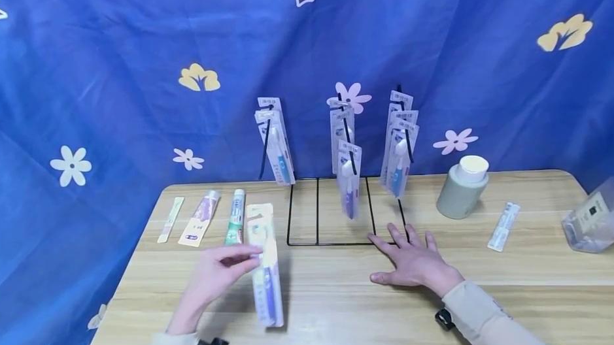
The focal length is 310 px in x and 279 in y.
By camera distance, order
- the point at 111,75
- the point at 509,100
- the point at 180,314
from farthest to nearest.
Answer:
the point at 509,100 → the point at 111,75 → the point at 180,314

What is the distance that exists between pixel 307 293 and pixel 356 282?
0.316 feet

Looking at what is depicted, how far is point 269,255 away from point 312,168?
334 millimetres

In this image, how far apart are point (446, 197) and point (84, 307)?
2.511 feet

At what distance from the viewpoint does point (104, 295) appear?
24.67 inches

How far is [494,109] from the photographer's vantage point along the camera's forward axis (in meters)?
0.628

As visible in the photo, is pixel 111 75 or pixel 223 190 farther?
pixel 223 190

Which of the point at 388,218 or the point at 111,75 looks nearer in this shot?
the point at 111,75

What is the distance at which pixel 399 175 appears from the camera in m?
0.578

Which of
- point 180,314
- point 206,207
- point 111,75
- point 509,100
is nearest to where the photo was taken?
point 180,314

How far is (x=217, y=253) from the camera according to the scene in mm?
464

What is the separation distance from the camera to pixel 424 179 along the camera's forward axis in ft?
2.513

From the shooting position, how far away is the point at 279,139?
1.868 feet

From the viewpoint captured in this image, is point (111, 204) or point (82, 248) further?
point (111, 204)

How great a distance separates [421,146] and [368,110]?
0.179m

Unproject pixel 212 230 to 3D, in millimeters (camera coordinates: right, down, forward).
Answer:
(-220, 149, 701)

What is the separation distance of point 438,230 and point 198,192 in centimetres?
58.6

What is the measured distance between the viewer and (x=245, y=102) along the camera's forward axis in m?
0.584

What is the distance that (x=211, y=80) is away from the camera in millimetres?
547

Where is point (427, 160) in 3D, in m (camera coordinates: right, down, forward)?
(0.286, -0.032, 0.747)

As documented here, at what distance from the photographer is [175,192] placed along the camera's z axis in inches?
31.30

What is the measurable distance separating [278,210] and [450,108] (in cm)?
43.8

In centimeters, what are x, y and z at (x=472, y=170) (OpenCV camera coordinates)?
(30.7, -0.5, 58.8)
